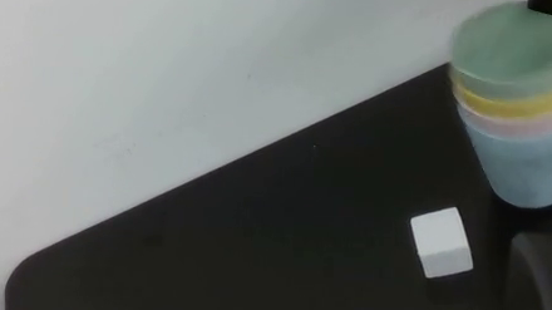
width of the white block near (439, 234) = 3.3 cm.
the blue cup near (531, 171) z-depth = 52.1 cm.
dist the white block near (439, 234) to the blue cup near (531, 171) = 7.6 cm.
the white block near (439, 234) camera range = 53.5 cm.
